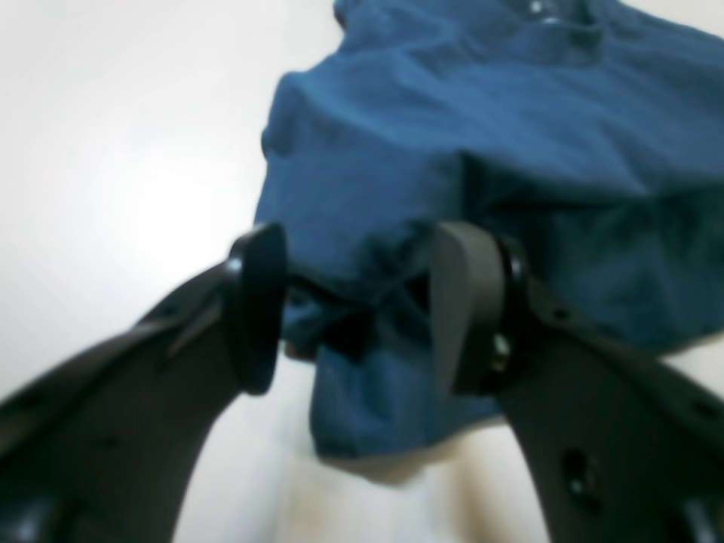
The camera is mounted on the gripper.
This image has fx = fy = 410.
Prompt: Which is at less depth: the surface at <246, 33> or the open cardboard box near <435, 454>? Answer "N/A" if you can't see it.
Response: N/A

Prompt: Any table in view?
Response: Yes.

